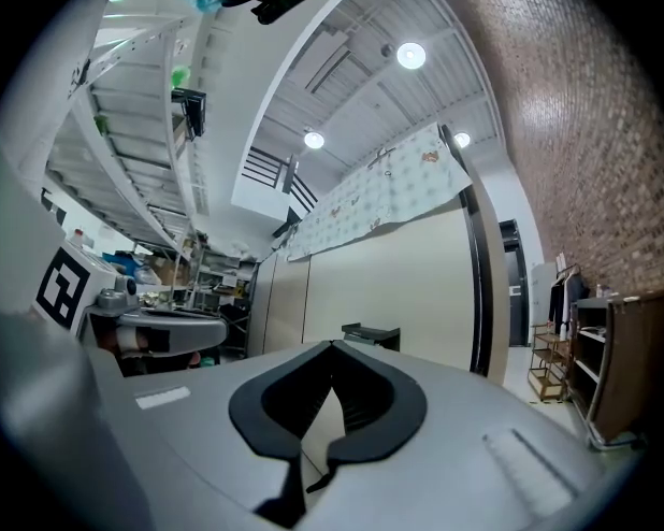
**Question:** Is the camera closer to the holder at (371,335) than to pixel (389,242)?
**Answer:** yes

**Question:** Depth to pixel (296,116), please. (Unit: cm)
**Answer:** 359.3 cm

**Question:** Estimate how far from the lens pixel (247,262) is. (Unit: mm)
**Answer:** 3358 mm

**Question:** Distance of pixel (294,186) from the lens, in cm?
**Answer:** 341.8 cm

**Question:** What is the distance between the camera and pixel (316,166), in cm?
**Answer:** 525.8 cm

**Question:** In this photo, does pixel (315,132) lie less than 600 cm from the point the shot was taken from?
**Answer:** yes

